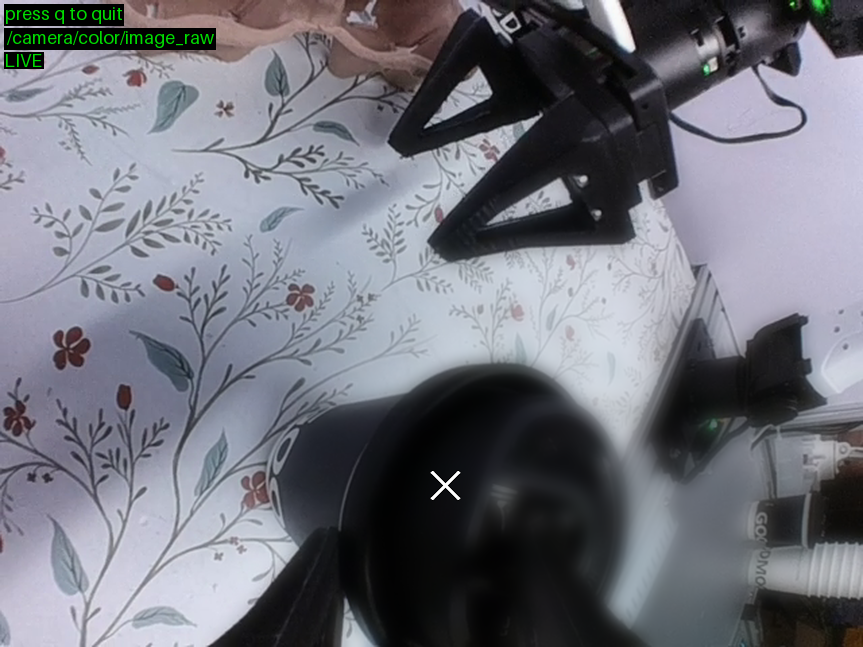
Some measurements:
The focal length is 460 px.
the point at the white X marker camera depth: 8.7 cm
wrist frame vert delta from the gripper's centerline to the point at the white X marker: 1.9 cm up
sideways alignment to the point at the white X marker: 0.3 cm right
